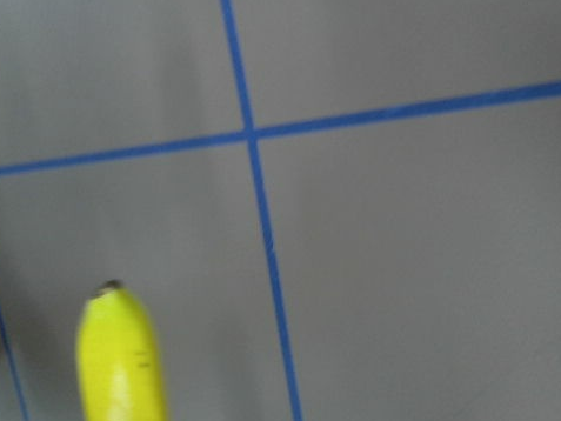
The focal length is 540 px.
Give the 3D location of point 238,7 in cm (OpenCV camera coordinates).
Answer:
(-3.5, -16.8, 43.9)

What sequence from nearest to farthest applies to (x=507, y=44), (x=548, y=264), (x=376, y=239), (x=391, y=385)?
(x=507, y=44) < (x=548, y=264) < (x=376, y=239) < (x=391, y=385)

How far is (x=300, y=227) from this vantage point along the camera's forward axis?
0.47m

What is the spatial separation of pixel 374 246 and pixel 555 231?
0.13m

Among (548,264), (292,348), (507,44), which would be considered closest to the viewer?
(507,44)

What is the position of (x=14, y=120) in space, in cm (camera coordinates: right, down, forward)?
(-29.3, -9.9, 57.7)

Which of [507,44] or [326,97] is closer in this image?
[507,44]

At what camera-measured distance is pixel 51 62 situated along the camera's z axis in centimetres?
53.4

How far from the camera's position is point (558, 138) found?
0.38 m

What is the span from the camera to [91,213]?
567 millimetres

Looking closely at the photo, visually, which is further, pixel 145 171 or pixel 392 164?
pixel 145 171

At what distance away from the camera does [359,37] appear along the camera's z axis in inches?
16.08

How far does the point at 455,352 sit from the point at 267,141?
0.23m

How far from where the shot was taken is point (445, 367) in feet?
1.49

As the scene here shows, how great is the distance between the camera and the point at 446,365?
45.4cm

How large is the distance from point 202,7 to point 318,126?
0.14 m

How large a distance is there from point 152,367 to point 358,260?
24.4 centimetres

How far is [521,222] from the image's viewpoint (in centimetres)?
40.1

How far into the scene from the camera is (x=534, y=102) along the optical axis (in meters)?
0.38

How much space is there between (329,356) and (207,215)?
169 millimetres

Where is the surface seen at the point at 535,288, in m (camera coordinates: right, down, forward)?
(0.185, 0.056, 0.410)

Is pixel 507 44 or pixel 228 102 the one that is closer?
pixel 507 44

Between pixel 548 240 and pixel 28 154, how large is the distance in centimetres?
50.9
